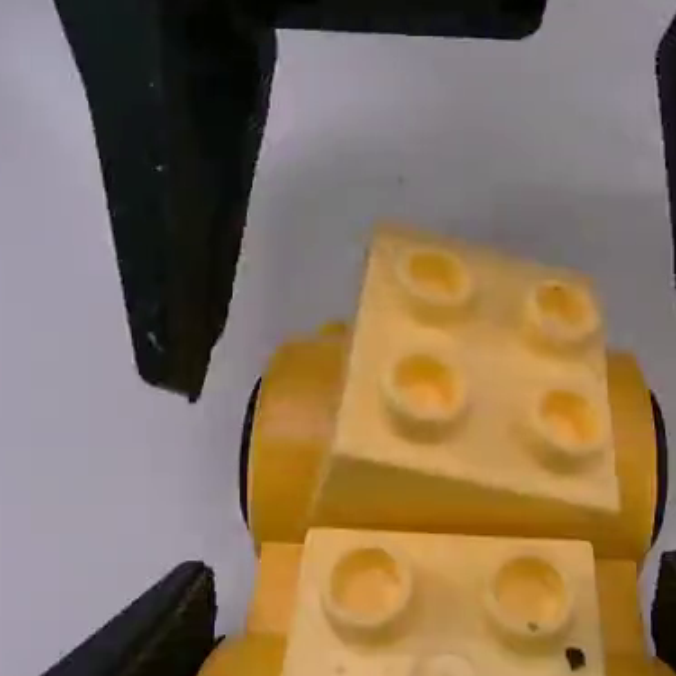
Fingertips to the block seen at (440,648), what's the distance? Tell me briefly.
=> The block seen at (440,648) sits 2.5 cm from the gripper's fingertips.
